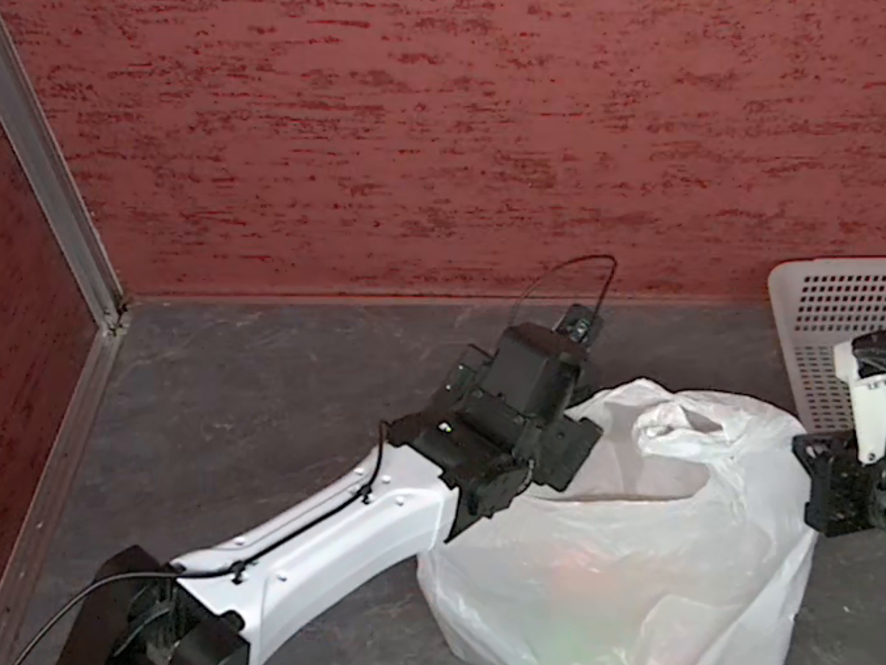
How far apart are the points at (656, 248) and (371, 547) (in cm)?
74.5
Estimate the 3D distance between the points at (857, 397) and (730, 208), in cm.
52.9
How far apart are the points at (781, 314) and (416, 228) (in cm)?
45.4
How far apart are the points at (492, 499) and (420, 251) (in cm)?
63.3
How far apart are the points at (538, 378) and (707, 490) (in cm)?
25.2
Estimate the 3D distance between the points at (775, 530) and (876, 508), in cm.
16.4
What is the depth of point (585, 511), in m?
0.890
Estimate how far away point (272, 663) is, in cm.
92.4
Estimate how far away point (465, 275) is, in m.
1.245
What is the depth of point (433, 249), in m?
1.204
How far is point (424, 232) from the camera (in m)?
1.186
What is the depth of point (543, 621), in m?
0.864
